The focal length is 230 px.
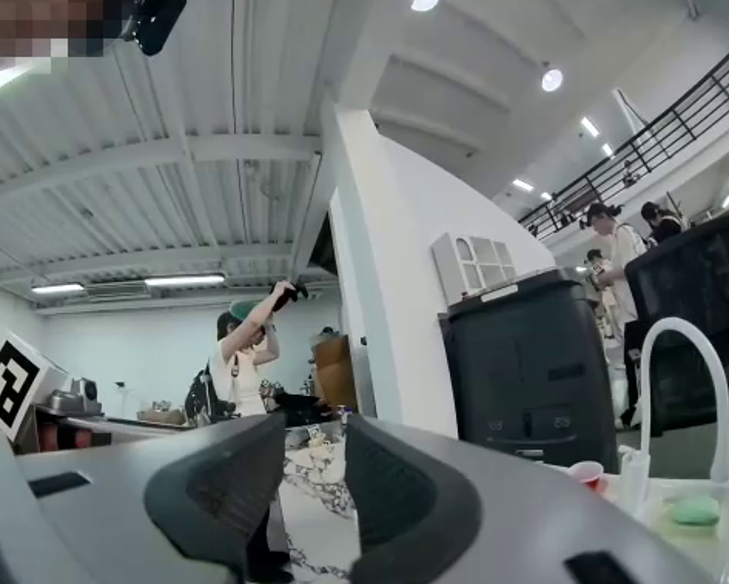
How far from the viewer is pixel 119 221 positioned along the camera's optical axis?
1.767 metres

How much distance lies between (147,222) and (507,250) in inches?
170.38

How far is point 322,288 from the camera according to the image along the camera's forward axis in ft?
14.191

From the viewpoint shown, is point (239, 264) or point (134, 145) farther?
point (239, 264)

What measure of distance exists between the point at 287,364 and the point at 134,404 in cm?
309.6

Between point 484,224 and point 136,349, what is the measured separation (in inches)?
238.53

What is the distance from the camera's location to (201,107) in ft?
3.808

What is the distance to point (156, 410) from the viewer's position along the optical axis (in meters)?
2.747

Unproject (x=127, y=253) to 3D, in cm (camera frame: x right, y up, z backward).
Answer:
(-342.4, 62.3, -231.9)

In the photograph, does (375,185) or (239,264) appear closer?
(375,185)

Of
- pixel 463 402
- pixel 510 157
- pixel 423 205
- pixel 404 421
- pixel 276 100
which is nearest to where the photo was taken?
pixel 404 421

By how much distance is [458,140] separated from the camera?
16.556 feet

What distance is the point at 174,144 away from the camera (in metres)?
1.257

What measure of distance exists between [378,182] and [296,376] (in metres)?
3.570

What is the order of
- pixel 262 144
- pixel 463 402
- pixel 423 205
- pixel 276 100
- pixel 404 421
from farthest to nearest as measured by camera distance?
pixel 423 205
pixel 262 144
pixel 276 100
pixel 463 402
pixel 404 421

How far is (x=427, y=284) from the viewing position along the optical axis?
97.8 cm

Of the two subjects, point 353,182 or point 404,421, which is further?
point 353,182

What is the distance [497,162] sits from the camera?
17.005 ft

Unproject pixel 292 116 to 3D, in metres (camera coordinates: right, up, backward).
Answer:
(-0.505, 1.373, -1.502)

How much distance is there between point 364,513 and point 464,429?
3.211ft

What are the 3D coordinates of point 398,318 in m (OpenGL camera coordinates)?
(0.127, -0.097, -0.869)

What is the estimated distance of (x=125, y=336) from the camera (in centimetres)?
294.0

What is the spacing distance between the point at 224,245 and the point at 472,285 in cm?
309.7
